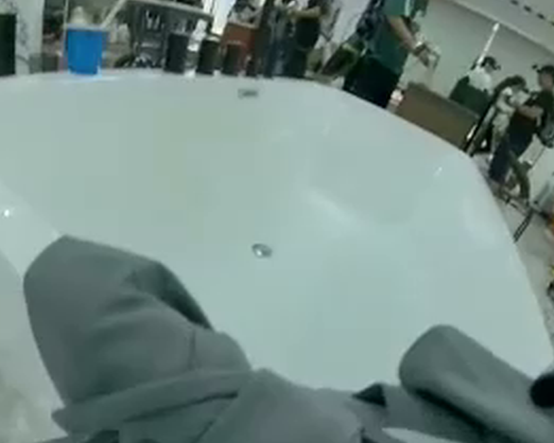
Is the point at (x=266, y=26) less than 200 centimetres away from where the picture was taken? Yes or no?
yes
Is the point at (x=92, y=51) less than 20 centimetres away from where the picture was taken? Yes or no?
no
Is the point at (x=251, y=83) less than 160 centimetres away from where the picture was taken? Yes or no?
yes
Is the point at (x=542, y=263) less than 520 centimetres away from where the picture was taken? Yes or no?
yes
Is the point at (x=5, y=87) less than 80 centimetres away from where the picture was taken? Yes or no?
yes
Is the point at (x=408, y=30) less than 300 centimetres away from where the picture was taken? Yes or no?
yes
